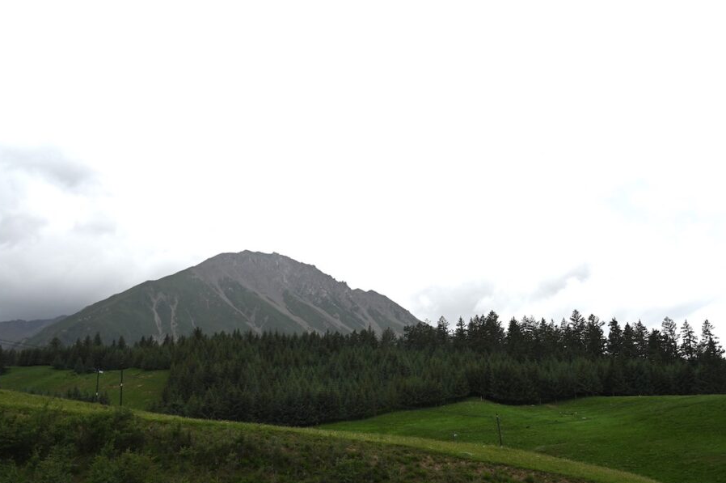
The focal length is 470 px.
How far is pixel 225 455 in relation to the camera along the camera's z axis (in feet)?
104

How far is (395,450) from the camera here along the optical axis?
3395 cm

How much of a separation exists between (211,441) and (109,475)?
743cm

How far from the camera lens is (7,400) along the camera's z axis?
3947 cm

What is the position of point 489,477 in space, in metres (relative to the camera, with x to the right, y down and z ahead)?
(8.50, 15.86, 30.80)

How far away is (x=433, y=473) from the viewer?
31.3 meters

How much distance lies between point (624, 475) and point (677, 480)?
82.2 ft

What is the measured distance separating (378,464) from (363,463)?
1109 millimetres

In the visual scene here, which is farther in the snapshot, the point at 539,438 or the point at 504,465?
the point at 539,438

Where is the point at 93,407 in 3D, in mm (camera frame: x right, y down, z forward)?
(-21914, 13595, 38693)

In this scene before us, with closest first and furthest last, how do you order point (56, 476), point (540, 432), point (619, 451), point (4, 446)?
point (56, 476), point (4, 446), point (619, 451), point (540, 432)

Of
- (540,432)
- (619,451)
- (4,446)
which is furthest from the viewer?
(540,432)

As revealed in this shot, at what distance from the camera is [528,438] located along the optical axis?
7418 centimetres

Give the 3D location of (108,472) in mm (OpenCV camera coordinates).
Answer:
(-14015, 12793, 26121)

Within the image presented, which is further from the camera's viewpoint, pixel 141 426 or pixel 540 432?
pixel 540 432

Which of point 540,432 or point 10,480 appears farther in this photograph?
point 540,432

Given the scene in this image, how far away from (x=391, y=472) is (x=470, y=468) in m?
5.79

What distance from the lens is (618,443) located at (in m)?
66.8

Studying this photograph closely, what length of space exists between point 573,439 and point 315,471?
55793 millimetres

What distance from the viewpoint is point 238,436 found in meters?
33.6

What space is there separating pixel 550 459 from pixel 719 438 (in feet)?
143

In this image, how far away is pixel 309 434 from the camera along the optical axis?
3624 cm

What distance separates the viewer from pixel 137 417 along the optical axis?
116ft
